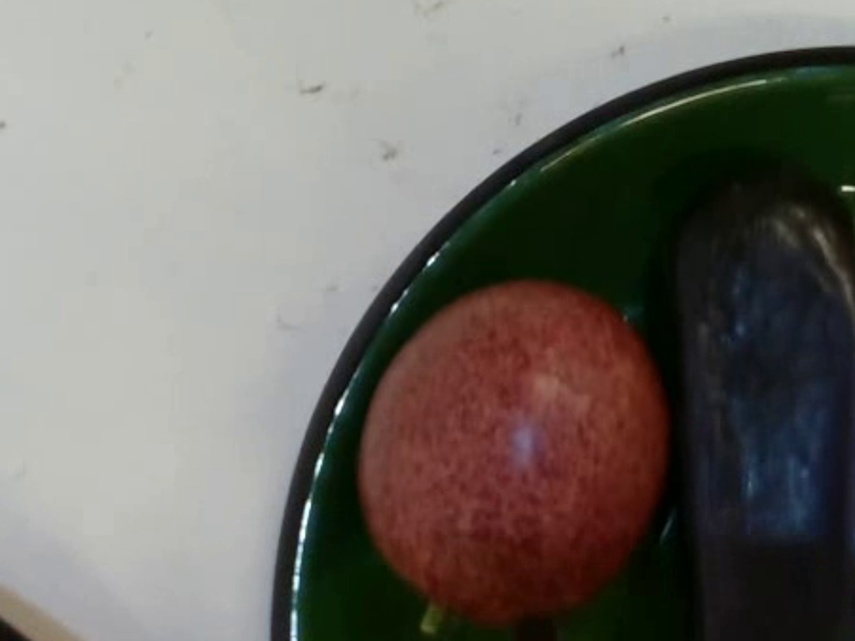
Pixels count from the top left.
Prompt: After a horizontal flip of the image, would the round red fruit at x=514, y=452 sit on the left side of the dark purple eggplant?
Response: no

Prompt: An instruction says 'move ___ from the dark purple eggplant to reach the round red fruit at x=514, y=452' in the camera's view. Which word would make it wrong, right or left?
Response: right

